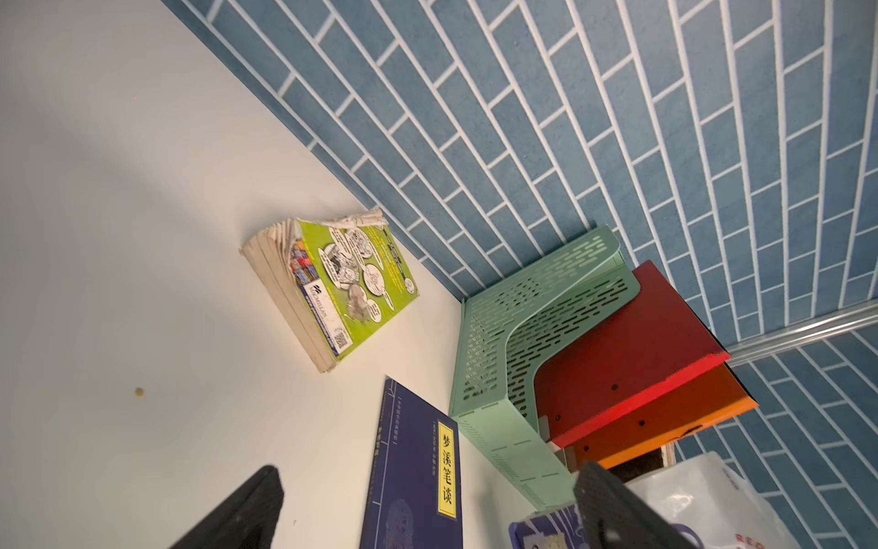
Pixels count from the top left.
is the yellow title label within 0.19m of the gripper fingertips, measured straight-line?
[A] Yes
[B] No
B
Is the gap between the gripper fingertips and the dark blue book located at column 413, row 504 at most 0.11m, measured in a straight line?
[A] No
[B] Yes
A
